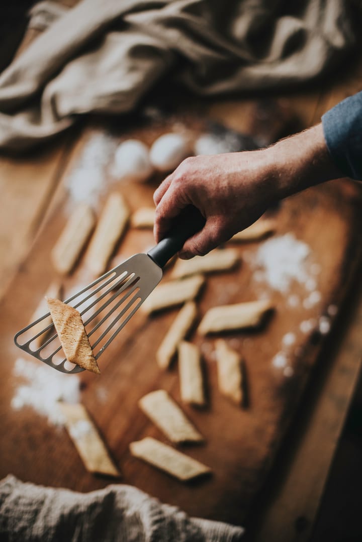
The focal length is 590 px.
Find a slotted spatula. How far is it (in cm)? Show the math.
Pixel: (110, 299)
Edges: (38, 358), (203, 219)
Apparent size = sqrt((203 - 38)^2 + (358 - 219)^2) = 216 px
Real size ≈ 19.7 cm
Depth = focal length * real size / apparent size = 590 * 19.7 / 216 = 53.8 cm
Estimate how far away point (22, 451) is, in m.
0.665
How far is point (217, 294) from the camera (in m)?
0.729
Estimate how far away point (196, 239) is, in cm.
54.1
